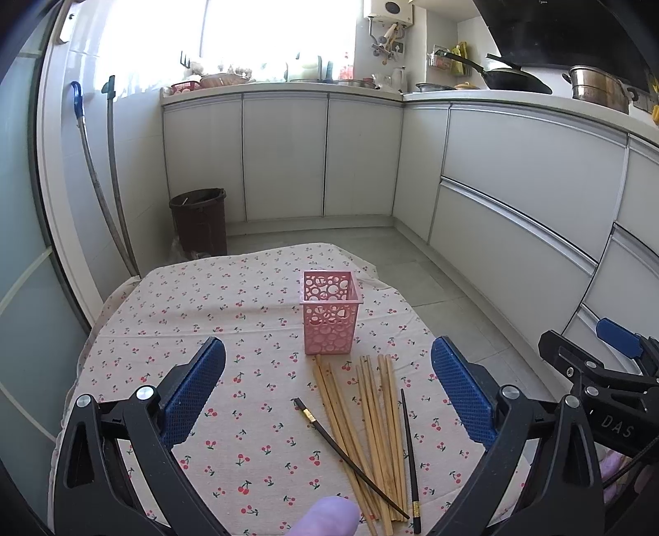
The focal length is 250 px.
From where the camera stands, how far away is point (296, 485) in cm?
19.3

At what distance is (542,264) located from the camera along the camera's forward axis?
20.85 inches

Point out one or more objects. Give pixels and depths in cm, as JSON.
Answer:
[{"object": "cherry-print tablecloth", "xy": [185, 314], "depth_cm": 40.4}, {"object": "pink perforated holder", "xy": [331, 310], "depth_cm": 31.5}, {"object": "dark waste bin", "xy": [201, 221], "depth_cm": 91.4}]

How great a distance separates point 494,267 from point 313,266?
0.613 m

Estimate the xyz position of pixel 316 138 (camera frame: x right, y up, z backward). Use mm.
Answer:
(-63, 621, -1116)

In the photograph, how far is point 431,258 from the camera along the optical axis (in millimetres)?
1155

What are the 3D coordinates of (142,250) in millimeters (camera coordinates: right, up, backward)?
(-722, 69, -790)

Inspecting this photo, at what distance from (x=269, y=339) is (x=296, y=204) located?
1.003 meters

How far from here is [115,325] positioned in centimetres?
35.6

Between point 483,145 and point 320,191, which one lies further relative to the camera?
point 320,191

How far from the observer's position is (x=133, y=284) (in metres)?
0.498

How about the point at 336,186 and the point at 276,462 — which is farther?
the point at 336,186

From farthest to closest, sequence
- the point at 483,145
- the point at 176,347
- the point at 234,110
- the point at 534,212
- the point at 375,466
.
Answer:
the point at 234,110, the point at 483,145, the point at 534,212, the point at 176,347, the point at 375,466

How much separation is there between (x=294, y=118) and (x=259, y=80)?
0.698 m

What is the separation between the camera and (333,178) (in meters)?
1.245

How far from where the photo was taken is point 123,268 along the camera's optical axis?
0.642 meters

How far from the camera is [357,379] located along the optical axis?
32.2cm

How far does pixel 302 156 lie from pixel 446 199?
2.278ft
